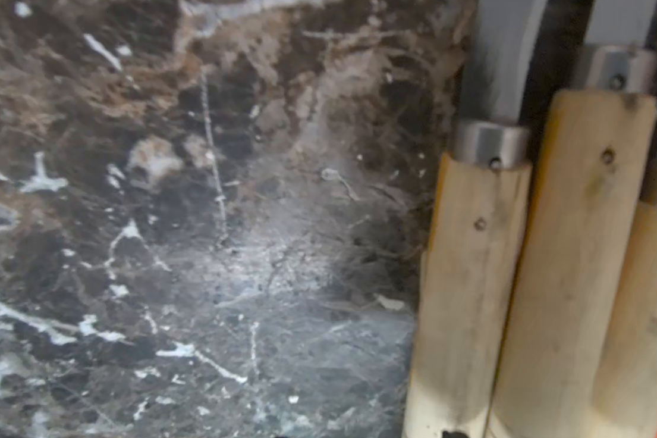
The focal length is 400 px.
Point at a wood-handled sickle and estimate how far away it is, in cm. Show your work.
Position in the image: (473, 275)
Edges: (433, 214), (523, 231)
Size in the image = √((523 − 433)² + (231 − 214)²) = 92 px
True size ≈ 2.0 cm
Depth = focal length × true size / size in the image = 400 × 2.0 / 92 = 8.7 cm
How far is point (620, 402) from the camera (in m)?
0.099
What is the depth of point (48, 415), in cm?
14.9
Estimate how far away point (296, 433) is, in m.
0.143
